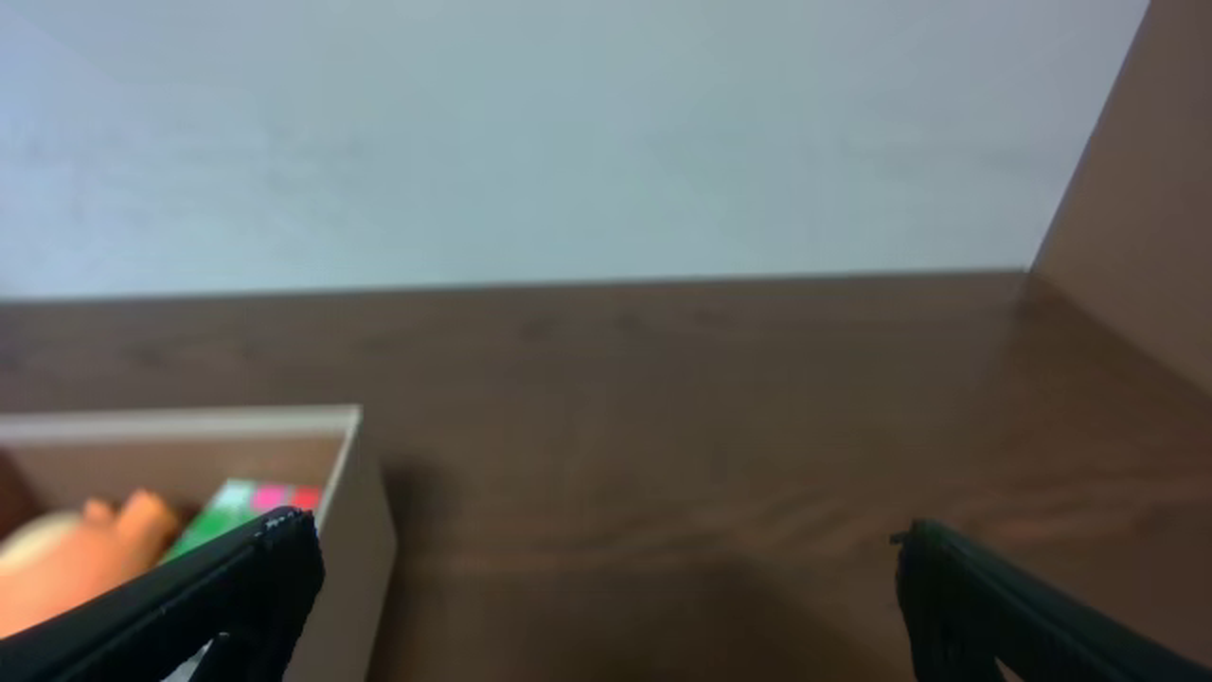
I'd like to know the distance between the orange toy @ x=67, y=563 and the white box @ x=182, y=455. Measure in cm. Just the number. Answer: 6
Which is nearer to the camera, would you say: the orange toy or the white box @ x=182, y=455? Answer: orange toy
